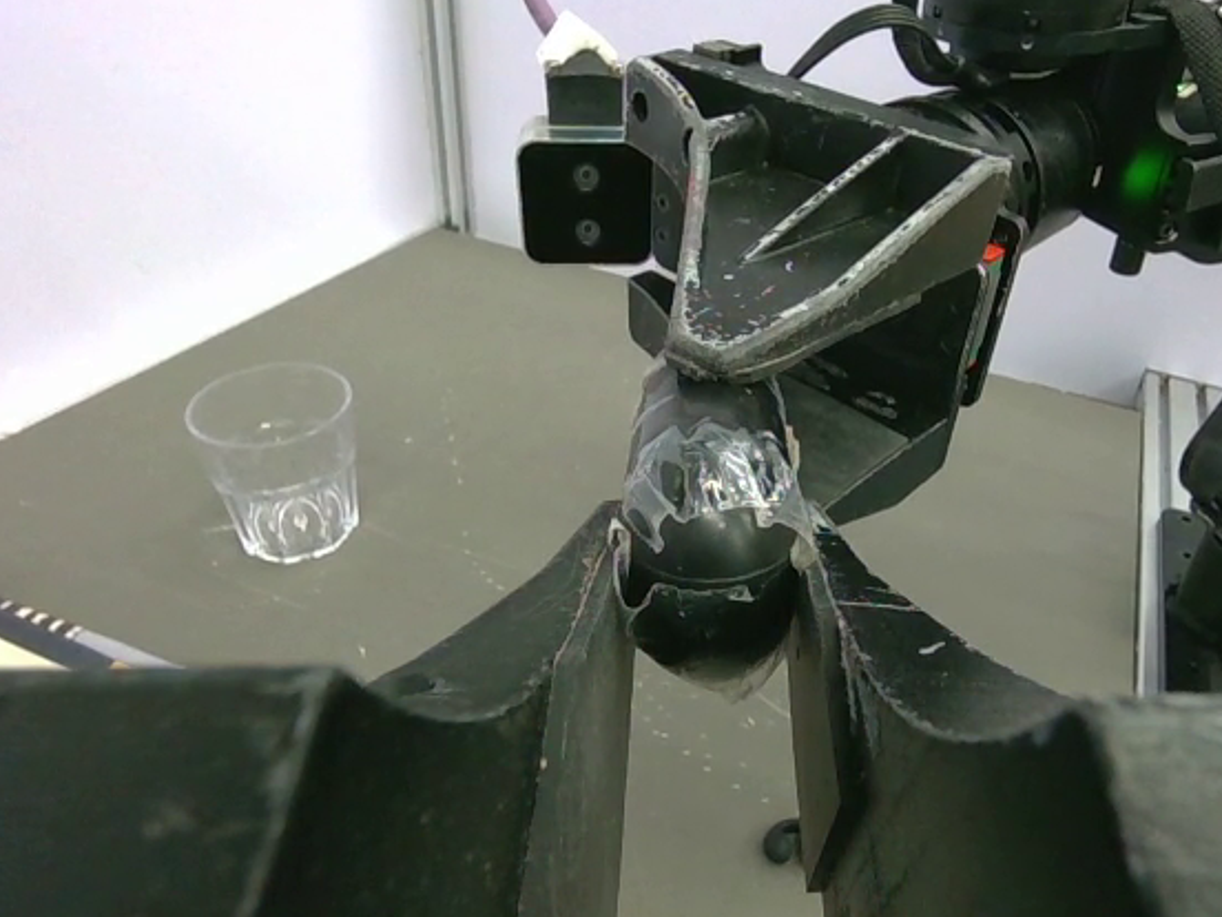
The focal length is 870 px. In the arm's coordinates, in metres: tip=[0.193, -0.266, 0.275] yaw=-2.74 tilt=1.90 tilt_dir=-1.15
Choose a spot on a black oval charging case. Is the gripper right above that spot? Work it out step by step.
Black oval charging case: pixel (709, 621)
Where the gripper would land: (711, 524)
Offset right in the image ~ -0.001 m
Offset up in the image ~ -0.040 m
Image right, in the arm's axes = (cos(yaw), sin(yaw)) = (cos(-2.74), sin(-2.74)) = (-0.920, -0.391)
Image up, in the arm's axes = (-sin(yaw), cos(yaw)) = (0.391, -0.920)
Move = offset right * image right + offset up * image up = -0.001 * (-0.920, -0.391) + (-0.040) * (0.391, -0.920) = (-0.015, 0.037) m
New position = tip + move = (0.193, -0.266) + (-0.015, 0.037) = (0.178, -0.229) m
Distance to move = sqrt((-0.015)**2 + 0.037**2) = 0.040 m
Lined up (within 0.02 m)? 0.040 >= 0.02, so no
